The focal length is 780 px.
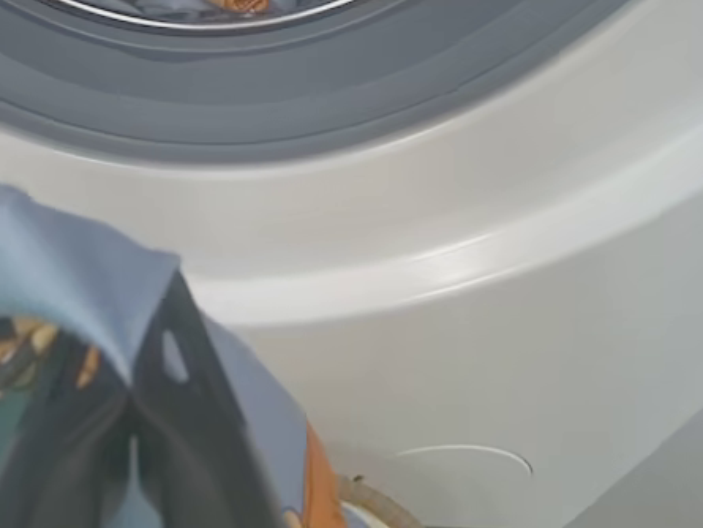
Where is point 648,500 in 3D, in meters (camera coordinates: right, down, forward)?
(0.194, 0.157, 0.624)

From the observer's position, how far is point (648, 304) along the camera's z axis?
385mm

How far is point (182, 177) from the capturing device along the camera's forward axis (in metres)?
0.309

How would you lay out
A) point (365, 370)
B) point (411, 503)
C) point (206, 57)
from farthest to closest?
point (411, 503) → point (365, 370) → point (206, 57)

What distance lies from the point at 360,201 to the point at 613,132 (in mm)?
98

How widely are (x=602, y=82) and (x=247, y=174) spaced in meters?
0.135

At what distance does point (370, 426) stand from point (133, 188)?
0.195 metres

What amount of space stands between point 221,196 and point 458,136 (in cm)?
9.6

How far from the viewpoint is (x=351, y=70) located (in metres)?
0.298

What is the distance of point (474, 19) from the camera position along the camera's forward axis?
29.3 centimetres

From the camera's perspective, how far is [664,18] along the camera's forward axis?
290mm

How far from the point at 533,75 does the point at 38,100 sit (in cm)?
18.2

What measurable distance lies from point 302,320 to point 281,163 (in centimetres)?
7.8

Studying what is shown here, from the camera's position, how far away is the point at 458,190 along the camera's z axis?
33.7cm

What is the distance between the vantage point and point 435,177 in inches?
13.01

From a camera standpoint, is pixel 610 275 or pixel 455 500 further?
pixel 455 500

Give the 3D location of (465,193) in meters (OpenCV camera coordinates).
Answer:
(0.044, -0.029, 0.339)

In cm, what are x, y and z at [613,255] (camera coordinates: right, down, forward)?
(10.2, -0.5, 35.3)

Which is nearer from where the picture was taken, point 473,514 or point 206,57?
point 206,57

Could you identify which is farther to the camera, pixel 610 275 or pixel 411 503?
pixel 411 503

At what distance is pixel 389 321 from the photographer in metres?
0.367

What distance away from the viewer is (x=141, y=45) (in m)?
0.325

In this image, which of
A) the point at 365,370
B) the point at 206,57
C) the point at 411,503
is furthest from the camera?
the point at 411,503
